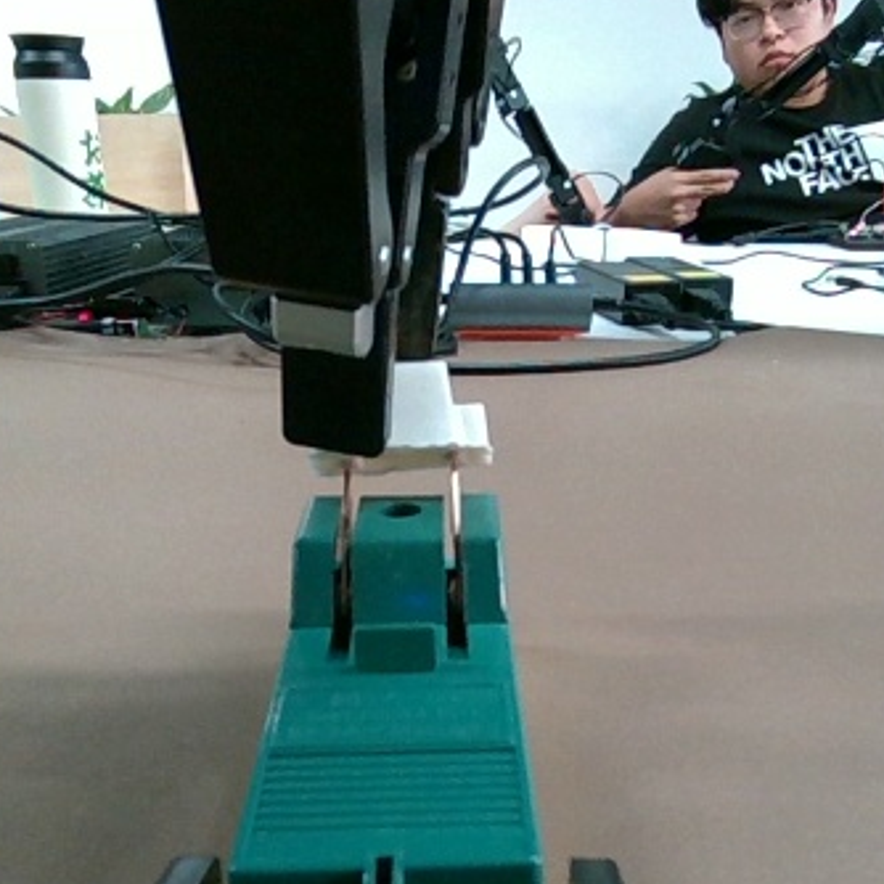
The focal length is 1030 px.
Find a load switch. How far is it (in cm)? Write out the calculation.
Location: (390, 768)
Endpoints: (255, 763), (530, 763)
Size in pixels = 530 − 255 = 275 px
Physical size ≈ 4.3 cm
Depth = focal length × physical size ÷ size in pixels = 1030 × 4.3 ÷ 275 = 16.1 cm
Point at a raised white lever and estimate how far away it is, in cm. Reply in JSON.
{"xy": [416, 414], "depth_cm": 21.9}
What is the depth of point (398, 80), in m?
0.161
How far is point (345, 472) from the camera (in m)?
0.222
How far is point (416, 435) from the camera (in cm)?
21.6
